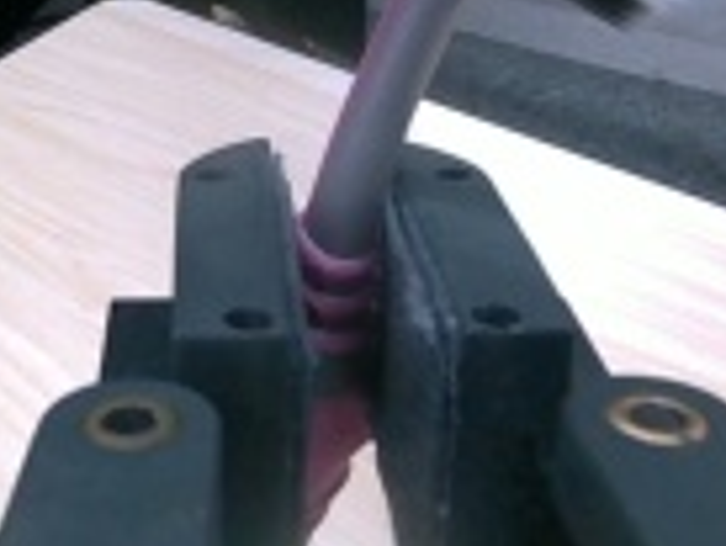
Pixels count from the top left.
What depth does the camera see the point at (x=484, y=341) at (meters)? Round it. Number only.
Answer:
0.08
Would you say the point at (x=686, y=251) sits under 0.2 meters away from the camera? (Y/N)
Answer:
N
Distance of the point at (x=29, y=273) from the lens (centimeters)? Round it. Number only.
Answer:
50
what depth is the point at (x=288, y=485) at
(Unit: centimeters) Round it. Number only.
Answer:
8
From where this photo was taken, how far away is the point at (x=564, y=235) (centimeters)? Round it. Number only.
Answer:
49
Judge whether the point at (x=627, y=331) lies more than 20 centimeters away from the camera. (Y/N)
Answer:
Y
